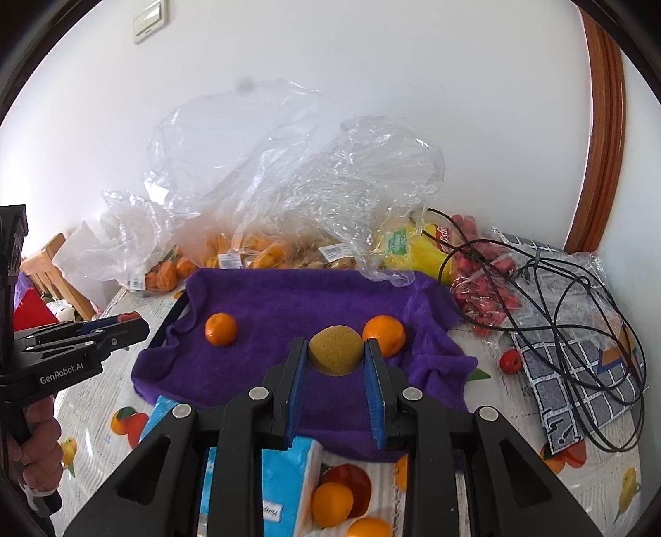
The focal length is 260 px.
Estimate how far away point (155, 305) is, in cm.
35.4
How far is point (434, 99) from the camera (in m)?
0.275
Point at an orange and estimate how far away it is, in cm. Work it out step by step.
Position in the image: (384, 329)
Opposite edges: (369, 320), (401, 348)
Size in the image = √((401 - 369)² + (348 - 320)²) = 43 px
Actual size ≈ 4.3 cm
Distance = focal length × actual size / size in the image = 260 × 4.3 / 43 = 26.0 cm
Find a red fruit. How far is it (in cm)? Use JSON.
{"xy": [510, 364], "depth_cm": 21.4}
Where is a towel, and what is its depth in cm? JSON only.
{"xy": [274, 306], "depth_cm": 33.2}
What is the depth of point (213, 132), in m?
0.220
